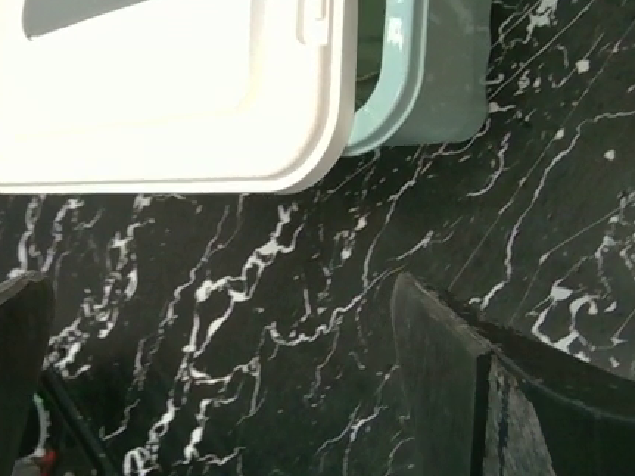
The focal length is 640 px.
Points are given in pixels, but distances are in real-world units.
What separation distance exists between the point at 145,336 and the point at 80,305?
3.76 inches

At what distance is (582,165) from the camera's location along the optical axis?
0.340 metres

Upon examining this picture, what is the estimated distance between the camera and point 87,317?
1.891 feet

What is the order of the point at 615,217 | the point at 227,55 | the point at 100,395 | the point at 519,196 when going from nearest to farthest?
the point at 227,55 < the point at 615,217 < the point at 519,196 < the point at 100,395

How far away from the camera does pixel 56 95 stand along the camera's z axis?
346 millimetres

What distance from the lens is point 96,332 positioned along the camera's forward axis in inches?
22.36

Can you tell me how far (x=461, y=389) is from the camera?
10.5cm

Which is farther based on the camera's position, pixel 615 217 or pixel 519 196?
pixel 519 196

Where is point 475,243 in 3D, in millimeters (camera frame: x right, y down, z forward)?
(87, 3, 371)

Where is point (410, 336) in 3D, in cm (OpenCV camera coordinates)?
(1.9, 2.0, 13.5)

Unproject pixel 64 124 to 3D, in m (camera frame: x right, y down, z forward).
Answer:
(-0.142, -0.063, 0.342)

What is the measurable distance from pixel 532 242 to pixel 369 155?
114mm

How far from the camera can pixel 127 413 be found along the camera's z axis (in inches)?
21.29

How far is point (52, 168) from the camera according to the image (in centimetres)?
34.8

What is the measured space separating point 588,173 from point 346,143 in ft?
0.504

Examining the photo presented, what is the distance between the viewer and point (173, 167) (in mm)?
289

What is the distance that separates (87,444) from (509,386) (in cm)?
56.4

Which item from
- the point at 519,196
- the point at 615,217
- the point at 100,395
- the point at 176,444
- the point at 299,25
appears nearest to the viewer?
the point at 299,25

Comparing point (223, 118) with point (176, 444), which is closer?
point (223, 118)

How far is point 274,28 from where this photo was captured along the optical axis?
10.06 inches

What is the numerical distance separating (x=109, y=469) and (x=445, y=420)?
1.699 ft

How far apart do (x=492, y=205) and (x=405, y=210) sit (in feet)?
0.174

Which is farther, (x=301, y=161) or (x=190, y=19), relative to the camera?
(x=190, y=19)
